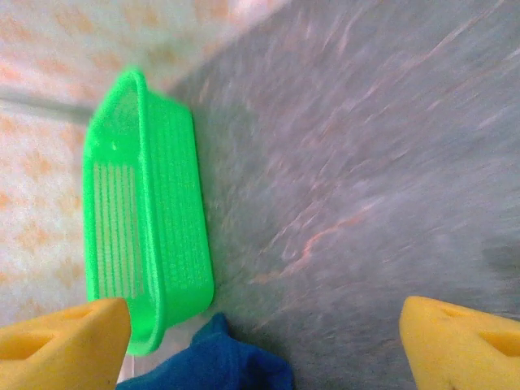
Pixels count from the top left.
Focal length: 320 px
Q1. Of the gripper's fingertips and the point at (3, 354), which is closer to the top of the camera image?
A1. The gripper's fingertips are closer to the top edge than the point at (3, 354).

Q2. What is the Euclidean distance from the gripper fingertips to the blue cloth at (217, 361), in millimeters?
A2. My estimate: 269 millimeters.

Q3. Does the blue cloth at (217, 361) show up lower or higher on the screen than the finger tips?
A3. The blue cloth at (217, 361) is lower in the picture.

